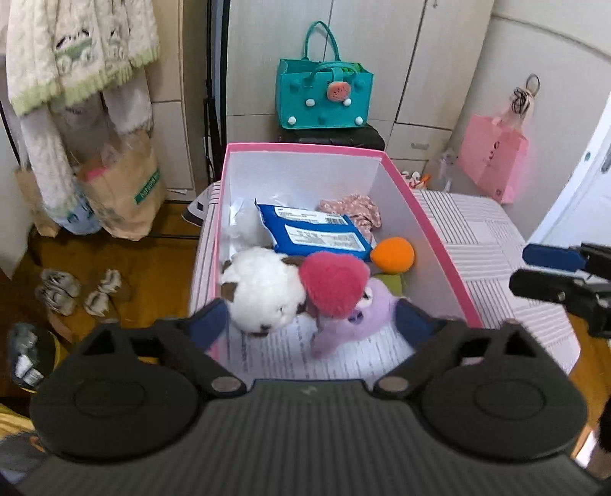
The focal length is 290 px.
Which way across the photo must the purple plush at pixel (372, 314) be dragged so that it reaches the white panda plush at pixel (262, 290)? Answer right or left.

left

Picture-wise, does getting the purple plush at pixel (372, 314) to the blue wipes pack at pixel (298, 231) require moving it down or up?

up

With fingers that open to 30 mm, is the red fuzzy plush at pixel (334, 279) narrow enough for the gripper to close around it?

no

How do I get the blue wipes pack at pixel (298, 231) to the location of the red fuzzy plush at pixel (334, 279)? Answer in camera directions: left/right, up/down, forward/back.

right 32 mm / down 41 mm / back 53 mm

